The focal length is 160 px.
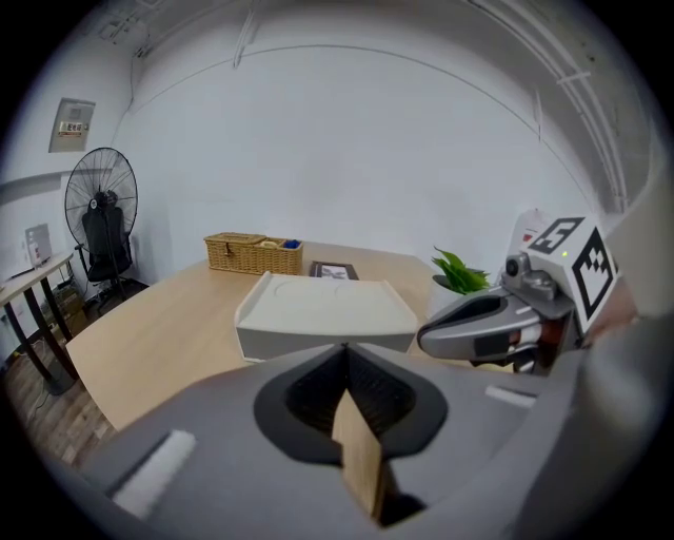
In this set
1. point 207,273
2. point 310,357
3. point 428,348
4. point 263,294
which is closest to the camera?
point 310,357

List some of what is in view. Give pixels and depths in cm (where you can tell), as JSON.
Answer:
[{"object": "fan", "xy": [99, 199]}, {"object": "box", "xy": [321, 312], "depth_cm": 21.6}]

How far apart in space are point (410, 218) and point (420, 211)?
3.22 inches

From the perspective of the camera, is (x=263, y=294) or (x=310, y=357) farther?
(x=263, y=294)

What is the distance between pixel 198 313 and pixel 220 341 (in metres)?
0.10

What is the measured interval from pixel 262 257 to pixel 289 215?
21.90 inches

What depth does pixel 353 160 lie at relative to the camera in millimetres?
783

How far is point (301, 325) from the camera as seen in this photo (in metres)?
0.19

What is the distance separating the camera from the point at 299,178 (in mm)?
825

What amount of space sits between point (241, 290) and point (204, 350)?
0.19 metres

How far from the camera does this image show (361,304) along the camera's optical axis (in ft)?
0.81

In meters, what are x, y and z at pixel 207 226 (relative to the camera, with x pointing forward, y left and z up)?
(0.938, 0.941, 0.313)

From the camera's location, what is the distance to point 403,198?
2.771 feet

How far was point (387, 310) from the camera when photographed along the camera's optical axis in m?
0.24

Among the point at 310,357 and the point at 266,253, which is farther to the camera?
the point at 266,253

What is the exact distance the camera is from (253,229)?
0.94m

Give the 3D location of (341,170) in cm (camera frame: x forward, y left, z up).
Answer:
(80.3, -1.9, 55.5)

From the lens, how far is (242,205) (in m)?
0.89
